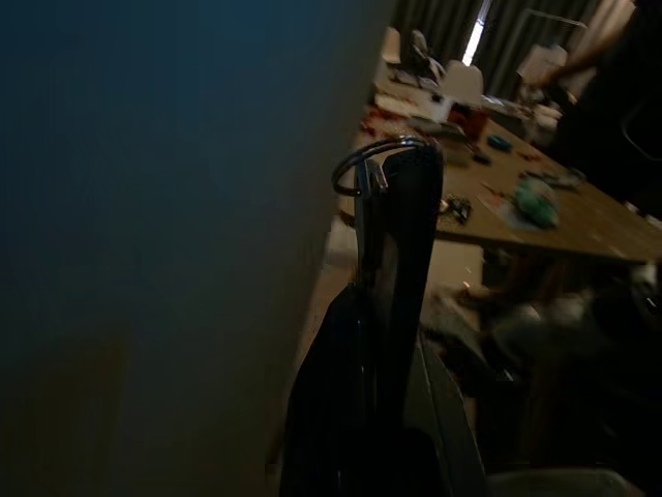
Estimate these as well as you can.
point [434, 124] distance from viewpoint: 96 cm.
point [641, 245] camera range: 76 cm.
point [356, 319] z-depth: 8 cm.
